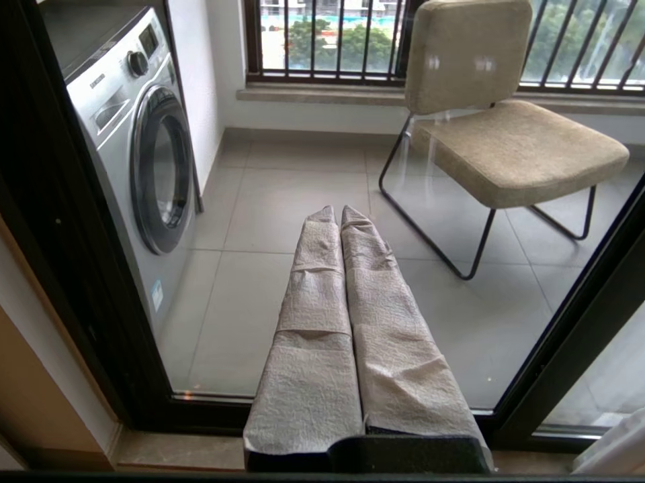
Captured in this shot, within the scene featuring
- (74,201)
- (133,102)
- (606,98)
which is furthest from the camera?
(606,98)

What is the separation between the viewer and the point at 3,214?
610 millimetres

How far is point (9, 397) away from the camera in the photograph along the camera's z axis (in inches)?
31.18

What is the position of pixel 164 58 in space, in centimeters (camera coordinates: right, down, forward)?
(-42.7, -49.4, 117.7)

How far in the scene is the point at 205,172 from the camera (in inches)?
66.88

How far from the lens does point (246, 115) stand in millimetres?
1973

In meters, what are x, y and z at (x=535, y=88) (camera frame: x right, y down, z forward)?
(0.947, -0.680, 2.008)

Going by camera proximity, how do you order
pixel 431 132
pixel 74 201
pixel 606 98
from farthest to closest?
pixel 606 98
pixel 431 132
pixel 74 201

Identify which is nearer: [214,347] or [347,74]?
[214,347]

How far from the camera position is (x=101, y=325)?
0.861m

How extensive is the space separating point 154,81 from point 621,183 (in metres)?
1.916

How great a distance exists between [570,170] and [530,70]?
829 millimetres

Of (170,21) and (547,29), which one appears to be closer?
(170,21)

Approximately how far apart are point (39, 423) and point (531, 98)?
2133 millimetres

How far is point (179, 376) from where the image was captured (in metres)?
1.214

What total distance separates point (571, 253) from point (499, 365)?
61.1 cm

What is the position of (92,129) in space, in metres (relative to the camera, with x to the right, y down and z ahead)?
(-0.444, -0.216, 0.831)

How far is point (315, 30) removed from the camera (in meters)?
1.846

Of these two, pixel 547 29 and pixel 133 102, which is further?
pixel 547 29

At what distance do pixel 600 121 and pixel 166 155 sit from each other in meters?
1.904

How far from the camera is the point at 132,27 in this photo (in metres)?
1.026

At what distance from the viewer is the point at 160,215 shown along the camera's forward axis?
1.109 metres

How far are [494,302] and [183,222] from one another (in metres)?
1.036
